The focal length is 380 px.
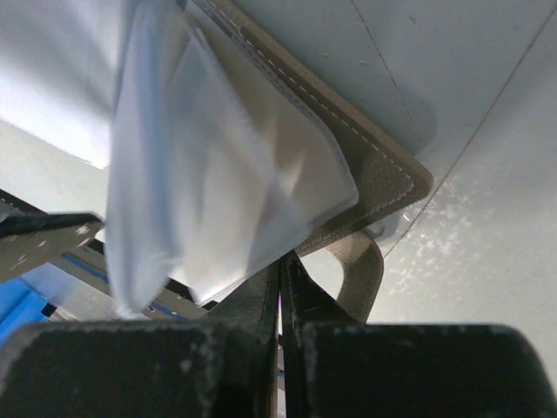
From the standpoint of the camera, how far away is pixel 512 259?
0.346 feet

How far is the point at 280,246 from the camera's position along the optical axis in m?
0.114

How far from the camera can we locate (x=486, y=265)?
11.2 cm

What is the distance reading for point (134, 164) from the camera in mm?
115

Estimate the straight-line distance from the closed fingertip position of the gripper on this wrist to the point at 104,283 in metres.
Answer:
0.273

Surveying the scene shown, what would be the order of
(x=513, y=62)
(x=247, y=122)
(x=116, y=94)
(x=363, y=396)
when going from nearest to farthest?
(x=363, y=396) < (x=513, y=62) < (x=247, y=122) < (x=116, y=94)

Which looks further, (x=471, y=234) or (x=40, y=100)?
(x=40, y=100)

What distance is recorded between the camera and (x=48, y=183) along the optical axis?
23.1cm

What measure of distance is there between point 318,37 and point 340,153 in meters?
0.027

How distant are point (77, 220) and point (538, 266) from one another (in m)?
0.140

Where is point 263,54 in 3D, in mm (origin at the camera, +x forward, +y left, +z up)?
(85, 3, 35)

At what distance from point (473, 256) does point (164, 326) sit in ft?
0.340

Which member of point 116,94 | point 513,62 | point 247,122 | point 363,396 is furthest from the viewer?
point 116,94

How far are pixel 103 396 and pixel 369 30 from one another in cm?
7.6

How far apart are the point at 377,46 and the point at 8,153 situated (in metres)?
0.232

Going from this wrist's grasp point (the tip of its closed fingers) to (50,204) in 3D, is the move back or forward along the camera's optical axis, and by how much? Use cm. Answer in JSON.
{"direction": "forward", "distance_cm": 11.4}

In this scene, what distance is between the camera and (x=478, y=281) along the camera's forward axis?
0.120 m

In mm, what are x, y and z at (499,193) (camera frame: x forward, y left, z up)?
(91, -54, 4)

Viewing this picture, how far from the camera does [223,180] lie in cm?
10.6

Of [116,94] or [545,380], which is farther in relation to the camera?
[116,94]

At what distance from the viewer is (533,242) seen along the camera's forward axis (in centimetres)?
9.7

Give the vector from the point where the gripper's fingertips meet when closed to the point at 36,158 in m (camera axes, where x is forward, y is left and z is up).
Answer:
(0.059, 0.136, 0.046)

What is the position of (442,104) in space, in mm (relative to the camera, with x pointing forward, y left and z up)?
(81, -36, 23)

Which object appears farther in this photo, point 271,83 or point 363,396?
point 271,83

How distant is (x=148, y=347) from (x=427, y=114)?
2.98 inches

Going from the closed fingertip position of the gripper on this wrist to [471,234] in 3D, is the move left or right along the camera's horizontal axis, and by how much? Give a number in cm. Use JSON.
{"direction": "right", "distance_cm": 5.4}

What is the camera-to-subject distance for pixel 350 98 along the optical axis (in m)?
0.090
